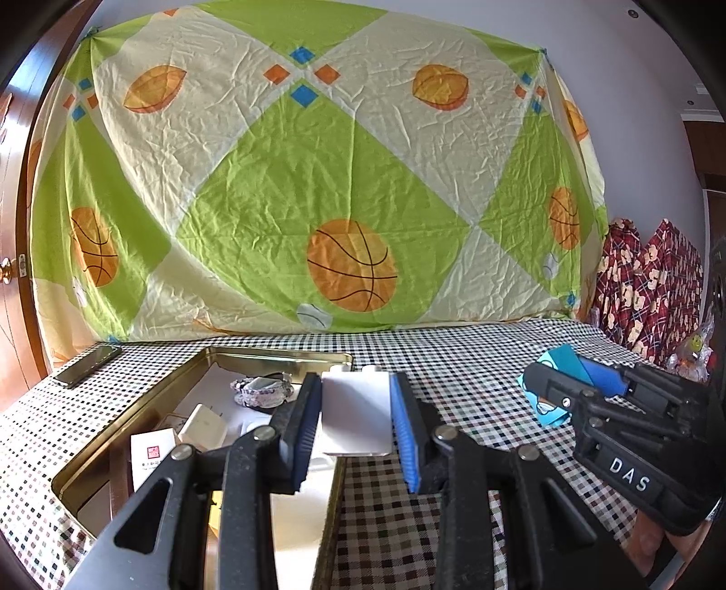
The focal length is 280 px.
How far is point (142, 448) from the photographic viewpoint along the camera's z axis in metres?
0.141

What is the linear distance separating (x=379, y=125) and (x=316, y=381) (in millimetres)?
459

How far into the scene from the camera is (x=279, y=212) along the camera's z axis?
16.31 inches

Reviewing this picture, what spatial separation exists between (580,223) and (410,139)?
531mm

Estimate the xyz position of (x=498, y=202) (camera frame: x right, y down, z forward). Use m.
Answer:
(0.293, -0.220, 0.482)

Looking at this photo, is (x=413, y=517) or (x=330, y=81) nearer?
(x=413, y=517)

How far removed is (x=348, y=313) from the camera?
491 mm

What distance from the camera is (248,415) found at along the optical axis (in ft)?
0.867

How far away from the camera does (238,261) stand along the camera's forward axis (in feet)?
1.407

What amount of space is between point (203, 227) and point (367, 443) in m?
0.429

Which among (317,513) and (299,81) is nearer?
(317,513)

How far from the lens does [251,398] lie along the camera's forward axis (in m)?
0.262

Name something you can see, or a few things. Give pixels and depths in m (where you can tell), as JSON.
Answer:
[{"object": "basketball-print sheet", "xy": [317, 182], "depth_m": 0.411}, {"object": "white card", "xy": [152, 456], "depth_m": 0.139}, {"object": "gold tin", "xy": [149, 400], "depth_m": 0.210}, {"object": "phone", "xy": [86, 364]}, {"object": "white block", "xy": [355, 415], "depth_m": 0.115}]

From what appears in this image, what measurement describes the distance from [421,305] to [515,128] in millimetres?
471

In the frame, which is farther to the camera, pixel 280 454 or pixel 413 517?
pixel 413 517

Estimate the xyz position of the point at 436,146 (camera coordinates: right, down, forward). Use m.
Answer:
(0.150, -0.303, 0.432)

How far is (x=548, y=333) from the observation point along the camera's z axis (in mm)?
484

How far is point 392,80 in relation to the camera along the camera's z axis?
38.2 centimetres
